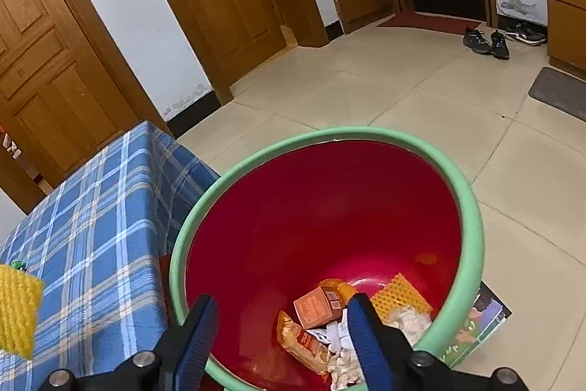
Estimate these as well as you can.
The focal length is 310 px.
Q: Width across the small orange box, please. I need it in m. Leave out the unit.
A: 0.062
